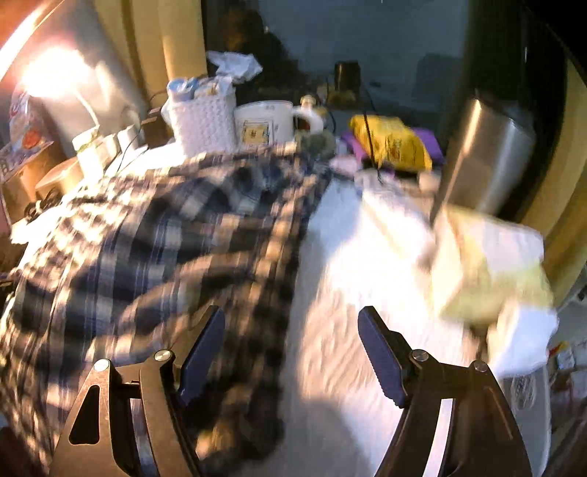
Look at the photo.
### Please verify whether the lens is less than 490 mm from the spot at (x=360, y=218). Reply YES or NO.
YES

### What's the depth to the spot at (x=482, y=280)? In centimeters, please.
11.3 cm

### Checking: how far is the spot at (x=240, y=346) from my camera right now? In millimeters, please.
128 mm

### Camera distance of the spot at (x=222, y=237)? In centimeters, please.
18.5 cm

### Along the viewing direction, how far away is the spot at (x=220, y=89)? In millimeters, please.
260 mm

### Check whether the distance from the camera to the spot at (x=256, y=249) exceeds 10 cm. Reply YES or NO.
YES

